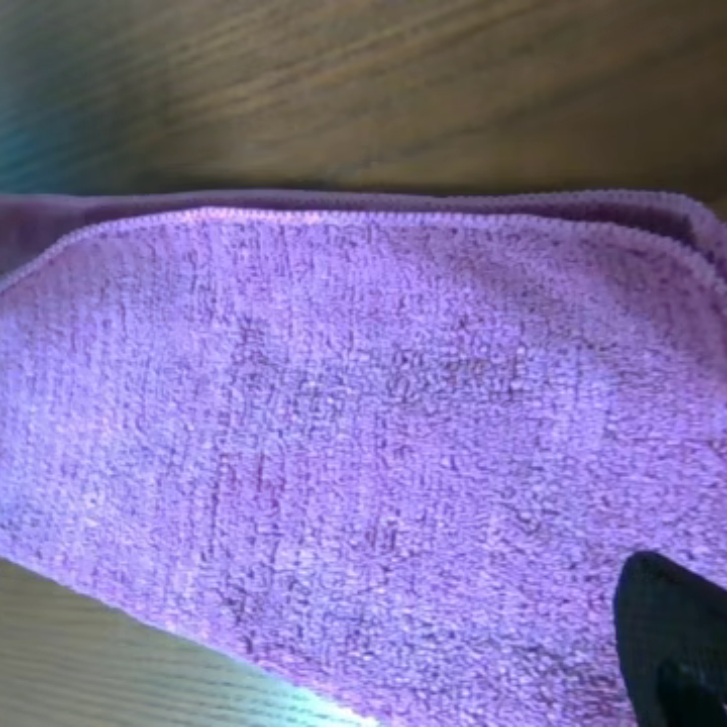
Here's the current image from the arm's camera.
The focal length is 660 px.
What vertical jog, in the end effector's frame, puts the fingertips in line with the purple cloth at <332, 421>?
2.9cm down
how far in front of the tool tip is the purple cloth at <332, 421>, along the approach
10.3cm
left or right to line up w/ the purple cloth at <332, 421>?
Right
